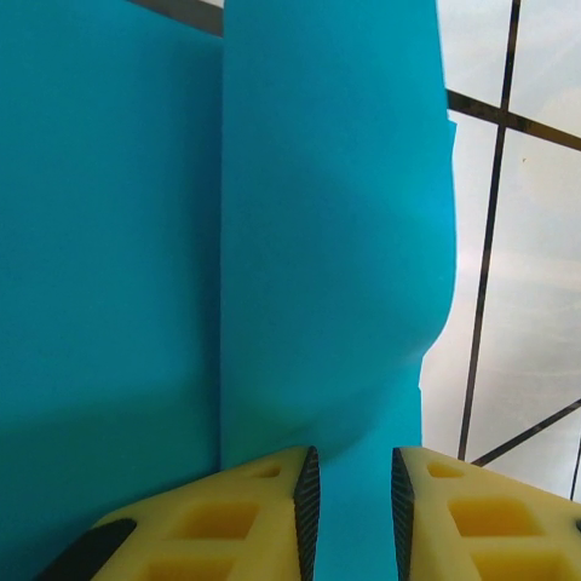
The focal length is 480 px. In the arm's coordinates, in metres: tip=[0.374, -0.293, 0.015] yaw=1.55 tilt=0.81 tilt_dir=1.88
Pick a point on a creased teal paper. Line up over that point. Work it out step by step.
Creased teal paper: at (338, 206)
Where the gripper would land: (338, 458)
Error right in the image ≈ -0.002 m
Error up in the image ≈ 0.050 m
Image right, in the arm's axes = (cos(yaw), sin(yaw)) = (cos(1.55), sin(1.55)) = (0.021, 1.000)
Image up, in the arm's axes = (-sin(yaw), cos(yaw)) = (-1.000, 0.021)
Move = error right × image right + error up × image up = -0.002 × (0.021, 1.000) + 0.050 × (-1.000, 0.021) = (-0.050, -0.001) m
New position = tip + move = (0.374, -0.293) + (-0.050, -0.001) = (0.324, -0.294) m
Distance to move = √((-0.050)² + (-0.001)²) = 0.050 m
Lined up to begin with (within 0.02 m)? 0.050 ≥ 0.02, so no
